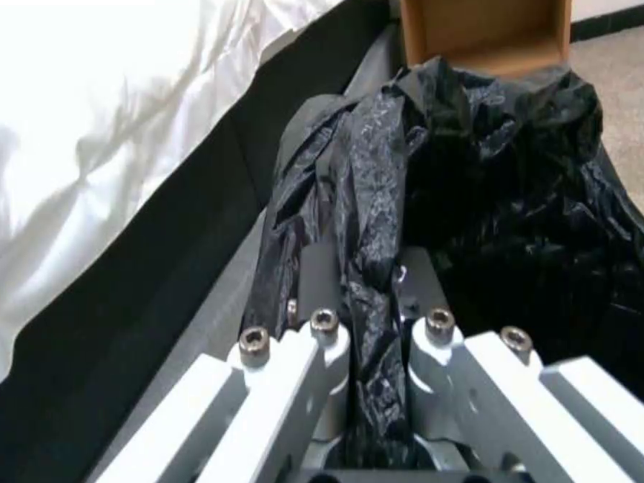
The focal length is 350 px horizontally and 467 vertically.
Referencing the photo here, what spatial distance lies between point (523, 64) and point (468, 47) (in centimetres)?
26.2

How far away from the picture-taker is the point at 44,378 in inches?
10.27

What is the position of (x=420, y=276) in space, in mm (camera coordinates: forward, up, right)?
(108, -8, 30)

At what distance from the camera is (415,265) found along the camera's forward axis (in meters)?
0.112

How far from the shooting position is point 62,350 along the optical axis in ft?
0.892

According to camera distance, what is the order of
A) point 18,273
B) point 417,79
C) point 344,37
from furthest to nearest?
point 344,37 > point 18,273 > point 417,79

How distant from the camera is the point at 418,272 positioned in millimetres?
109

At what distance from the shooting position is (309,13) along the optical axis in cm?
56.0

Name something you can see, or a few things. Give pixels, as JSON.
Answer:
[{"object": "black bag", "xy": [486, 183]}]

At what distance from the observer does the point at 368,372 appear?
95 mm

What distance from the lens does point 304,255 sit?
11.8 cm

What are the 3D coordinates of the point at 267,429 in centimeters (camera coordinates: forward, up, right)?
(6.7, -2.7, -1.0)

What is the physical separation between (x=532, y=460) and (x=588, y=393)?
0.063 feet

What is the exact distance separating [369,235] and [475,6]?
4.137 ft

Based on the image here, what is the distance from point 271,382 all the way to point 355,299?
36mm

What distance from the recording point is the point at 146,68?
0.278 m

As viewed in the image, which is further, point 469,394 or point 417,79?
point 417,79
